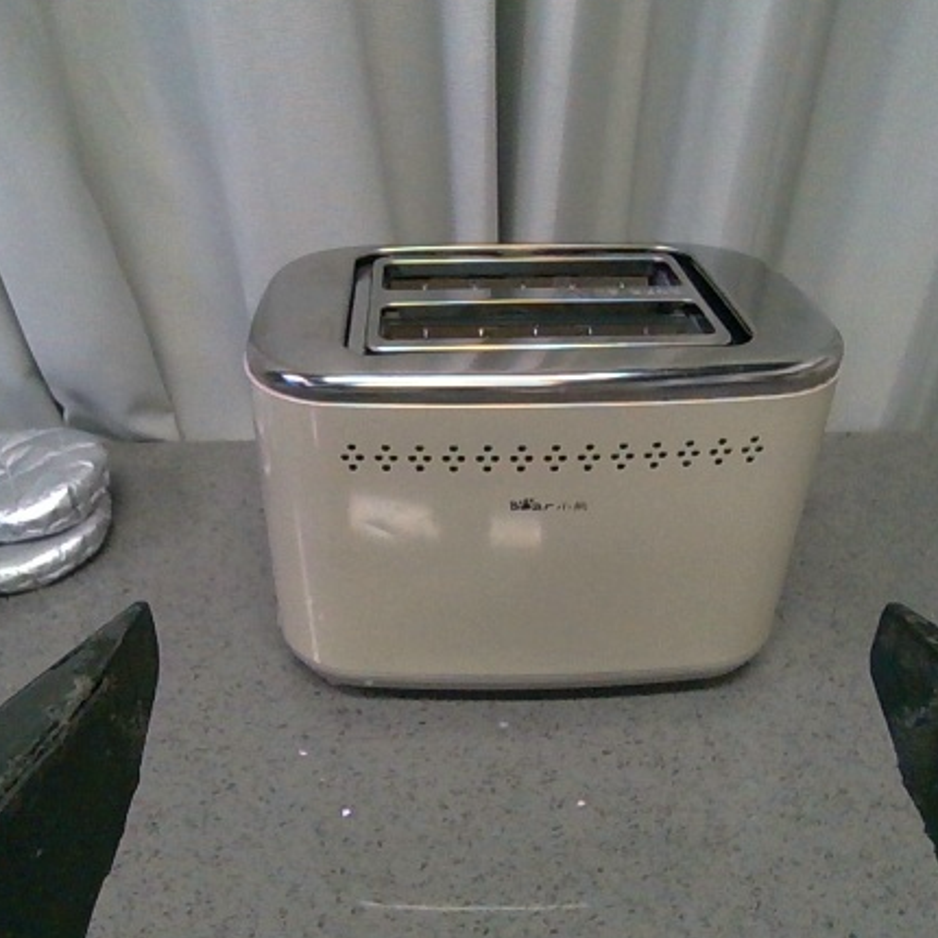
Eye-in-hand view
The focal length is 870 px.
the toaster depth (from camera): 34 cm
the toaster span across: 23 cm
